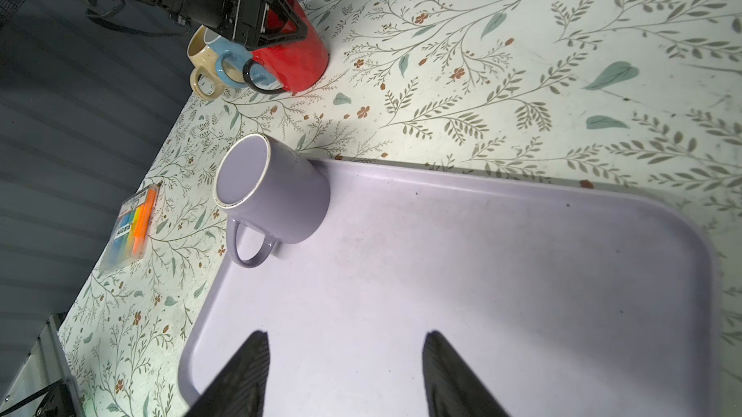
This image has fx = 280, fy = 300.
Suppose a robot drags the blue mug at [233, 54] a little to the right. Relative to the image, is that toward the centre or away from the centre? toward the centre
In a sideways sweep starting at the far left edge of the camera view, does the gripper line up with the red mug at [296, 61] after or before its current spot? before
